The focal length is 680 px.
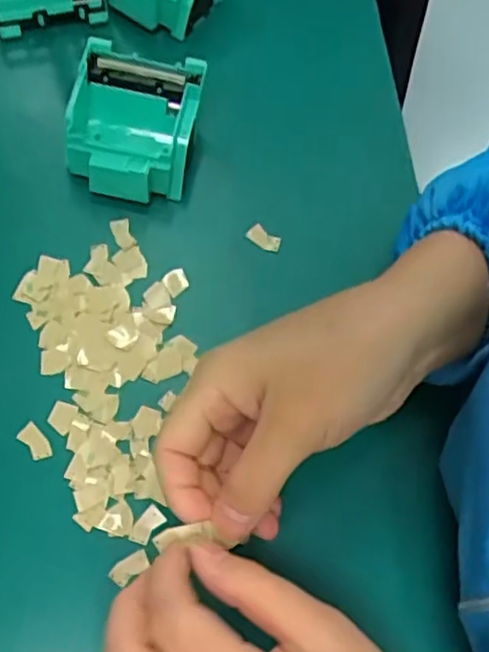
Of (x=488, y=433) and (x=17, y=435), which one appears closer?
(x=488, y=433)

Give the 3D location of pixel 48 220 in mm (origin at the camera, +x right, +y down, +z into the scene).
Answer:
(-117, -62, 406)

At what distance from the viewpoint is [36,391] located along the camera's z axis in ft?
1.188

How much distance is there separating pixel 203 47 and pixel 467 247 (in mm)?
263

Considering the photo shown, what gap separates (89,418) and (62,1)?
26.9cm

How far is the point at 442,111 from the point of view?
124.9 cm

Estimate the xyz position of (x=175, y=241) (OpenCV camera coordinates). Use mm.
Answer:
(-42, -49, 413)

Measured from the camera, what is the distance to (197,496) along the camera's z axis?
0.284m

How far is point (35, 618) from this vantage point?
322 millimetres

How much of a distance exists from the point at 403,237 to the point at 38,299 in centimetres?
20.3

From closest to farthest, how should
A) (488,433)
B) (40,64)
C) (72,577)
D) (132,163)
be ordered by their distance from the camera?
(488,433) < (72,577) < (132,163) < (40,64)

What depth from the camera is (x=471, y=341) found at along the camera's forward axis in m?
0.325

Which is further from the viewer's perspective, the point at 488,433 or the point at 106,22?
the point at 106,22

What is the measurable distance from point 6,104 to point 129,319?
16.9cm

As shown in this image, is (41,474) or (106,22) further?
(106,22)

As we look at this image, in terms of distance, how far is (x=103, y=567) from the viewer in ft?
1.087

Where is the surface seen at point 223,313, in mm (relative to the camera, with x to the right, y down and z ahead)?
(-13, -7, 410)

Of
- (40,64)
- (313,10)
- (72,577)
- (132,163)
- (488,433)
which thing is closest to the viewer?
(488,433)

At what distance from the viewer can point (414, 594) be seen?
1.098ft

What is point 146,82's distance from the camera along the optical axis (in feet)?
1.349

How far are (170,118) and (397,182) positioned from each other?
0.528ft

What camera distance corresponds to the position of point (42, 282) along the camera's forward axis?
1.269 ft

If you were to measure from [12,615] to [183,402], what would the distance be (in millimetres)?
148
